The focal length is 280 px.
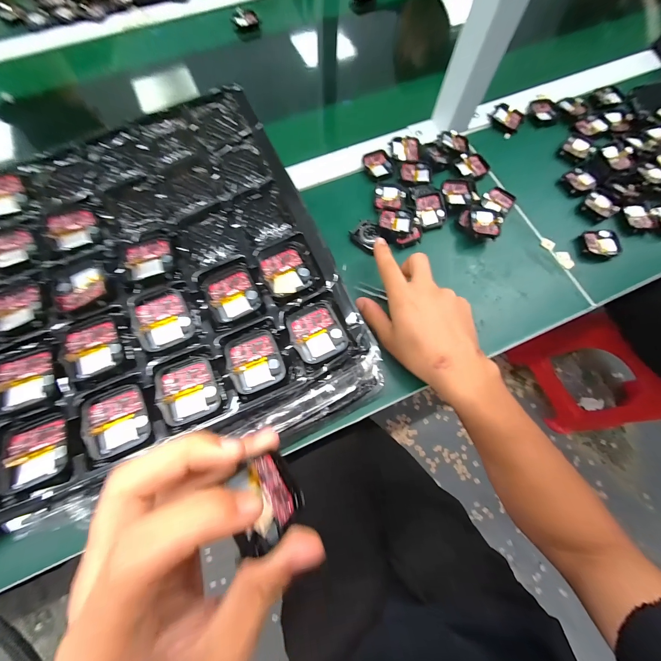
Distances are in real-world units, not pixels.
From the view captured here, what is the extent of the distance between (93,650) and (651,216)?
0.608 metres

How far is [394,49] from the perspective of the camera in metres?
1.064

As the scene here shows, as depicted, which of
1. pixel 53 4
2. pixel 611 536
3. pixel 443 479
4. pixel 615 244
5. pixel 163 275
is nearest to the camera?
pixel 163 275

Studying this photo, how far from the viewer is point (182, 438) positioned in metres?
0.127

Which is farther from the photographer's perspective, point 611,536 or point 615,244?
point 615,244

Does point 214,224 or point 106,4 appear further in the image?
point 106,4

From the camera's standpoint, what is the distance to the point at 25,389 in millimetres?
193

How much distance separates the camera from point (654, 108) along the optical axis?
424 mm

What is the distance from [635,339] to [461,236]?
0.636 m

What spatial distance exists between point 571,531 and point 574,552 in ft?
0.080

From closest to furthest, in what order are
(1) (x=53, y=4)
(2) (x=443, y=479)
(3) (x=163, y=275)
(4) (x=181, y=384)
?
1. (4) (x=181, y=384)
2. (3) (x=163, y=275)
3. (1) (x=53, y=4)
4. (2) (x=443, y=479)

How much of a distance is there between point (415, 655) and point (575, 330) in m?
0.878

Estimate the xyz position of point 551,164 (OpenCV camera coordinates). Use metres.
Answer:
(0.309, -0.232, 0.395)

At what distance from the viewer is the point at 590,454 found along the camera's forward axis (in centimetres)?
99.0

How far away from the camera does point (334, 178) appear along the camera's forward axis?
382 mm

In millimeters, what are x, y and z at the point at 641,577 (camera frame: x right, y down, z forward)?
(270, 215, 245)

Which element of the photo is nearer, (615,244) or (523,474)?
(523,474)

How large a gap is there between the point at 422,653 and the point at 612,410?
0.924 meters

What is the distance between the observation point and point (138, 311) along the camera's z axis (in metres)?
0.208

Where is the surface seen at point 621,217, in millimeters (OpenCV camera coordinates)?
(374, -145, 362)

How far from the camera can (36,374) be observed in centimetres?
19.8

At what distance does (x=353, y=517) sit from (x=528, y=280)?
0.380 meters

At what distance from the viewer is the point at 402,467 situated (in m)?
0.429
